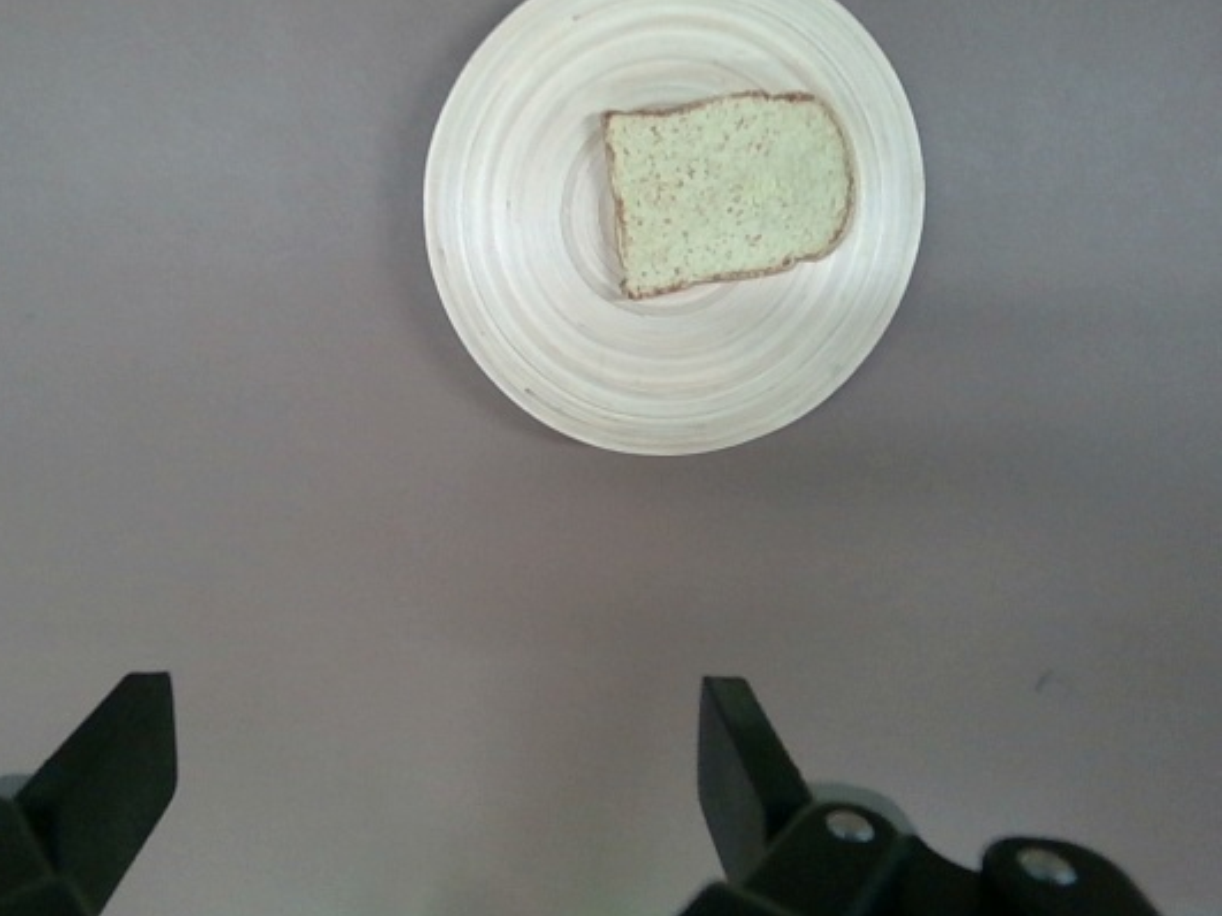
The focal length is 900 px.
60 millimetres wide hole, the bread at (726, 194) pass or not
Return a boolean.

false

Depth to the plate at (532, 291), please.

569 millimetres

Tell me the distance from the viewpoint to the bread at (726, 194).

542 millimetres

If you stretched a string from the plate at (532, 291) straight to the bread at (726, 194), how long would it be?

132 millimetres

